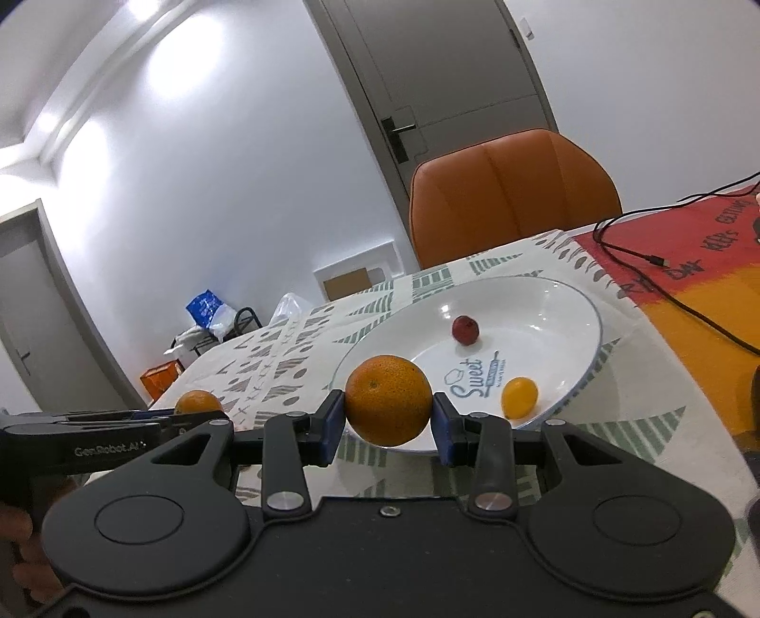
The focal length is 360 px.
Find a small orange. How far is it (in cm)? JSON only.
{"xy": [389, 393], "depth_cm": 12.3}
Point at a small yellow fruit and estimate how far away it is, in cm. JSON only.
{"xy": [521, 391], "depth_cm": 20.3}
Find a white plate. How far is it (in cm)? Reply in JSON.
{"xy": [539, 329], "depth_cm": 27.1}
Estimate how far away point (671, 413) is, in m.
0.152
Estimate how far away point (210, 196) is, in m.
1.734
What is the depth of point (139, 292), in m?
2.060
